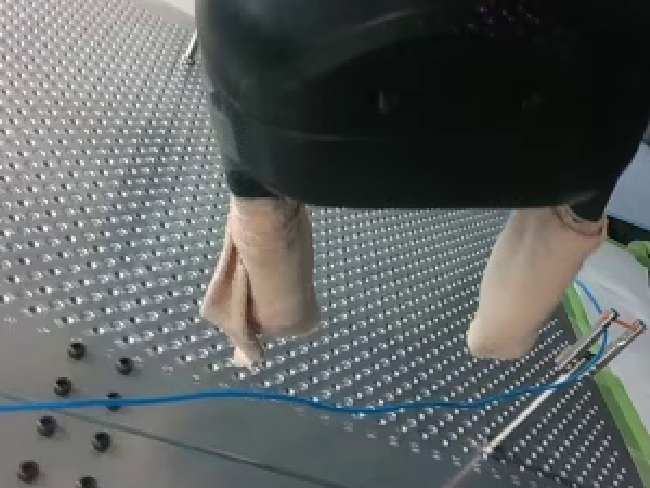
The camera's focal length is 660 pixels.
As seen in the photo, which lies farther from the camera: the clip at x=627, y=339 or the surface at x=74, y=42?
=> the surface at x=74, y=42
Depth estimate for the surface at x=7, y=341, please. In inches, please.
=> 16.1 inches
Does the surface at x=111, y=187 appear deeper in the image than the surface at x=230, y=406? Return a boolean.
=> true
I want to know how far the surface at x=453, y=302 is from the camera. In inches, please.
=> 28.1 inches
Is the surface at x=68, y=471 located more distant from the camera compared to the surface at x=206, y=198? Return a boolean.
=> false
Please determine how far apart the clip at x=627, y=339 and the surface at x=68, y=471 are. In inches, please.
=> 15.1 inches
What's the distance between the surface at x=74, y=42 and the surface at x=111, y=187, in inches?
=> 9.9 inches
